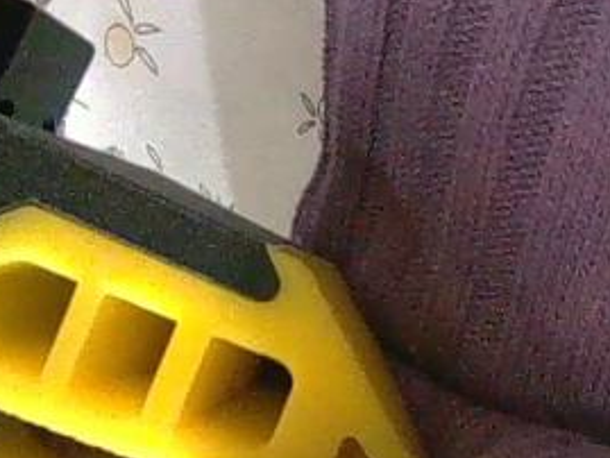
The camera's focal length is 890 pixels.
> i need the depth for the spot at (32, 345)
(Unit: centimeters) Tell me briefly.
From where the picture was taken, the spot at (32, 345) is about 9.3 cm away.
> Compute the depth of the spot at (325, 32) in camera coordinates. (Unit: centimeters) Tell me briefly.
The distance between the lens and the spot at (325, 32) is 13.2 cm.
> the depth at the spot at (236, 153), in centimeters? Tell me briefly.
In camera coordinates, the spot at (236, 153) has a depth of 15.0 cm.
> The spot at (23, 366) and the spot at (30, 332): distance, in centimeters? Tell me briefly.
As the crow flies, the spot at (23, 366) to the spot at (30, 332) is 0.4 cm.
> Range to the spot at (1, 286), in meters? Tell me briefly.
From the viewpoint of this photo, the spot at (1, 286) is 0.092 m away.
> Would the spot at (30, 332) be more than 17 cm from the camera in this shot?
No
